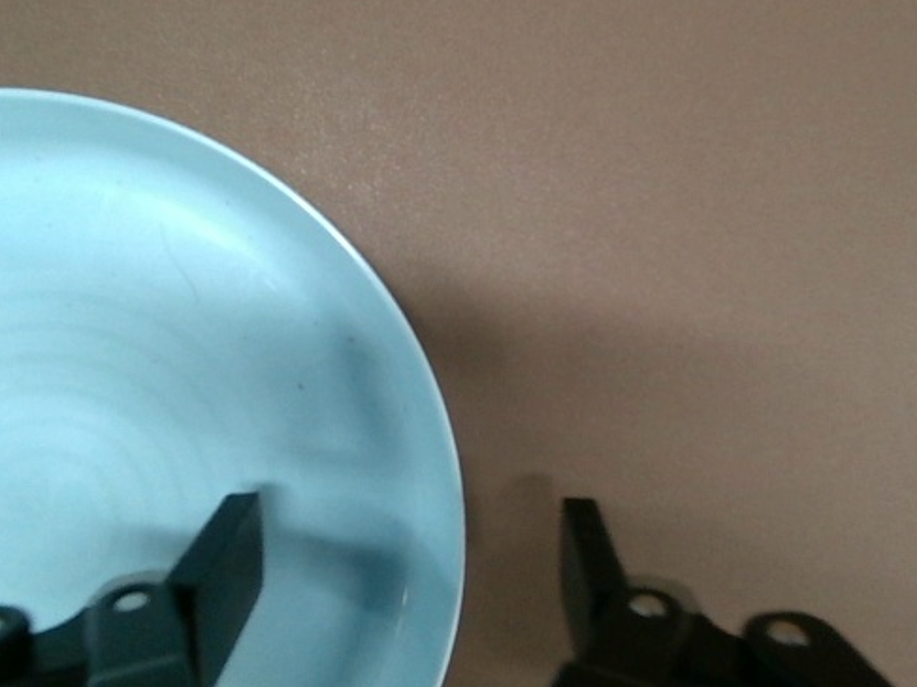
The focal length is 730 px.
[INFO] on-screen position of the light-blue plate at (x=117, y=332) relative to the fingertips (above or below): Above
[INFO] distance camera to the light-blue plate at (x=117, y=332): 16.3 cm
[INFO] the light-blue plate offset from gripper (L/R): Left: 6.7 cm
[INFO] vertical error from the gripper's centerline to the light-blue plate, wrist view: Up: 4.5 cm
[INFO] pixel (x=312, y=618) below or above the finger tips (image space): Below
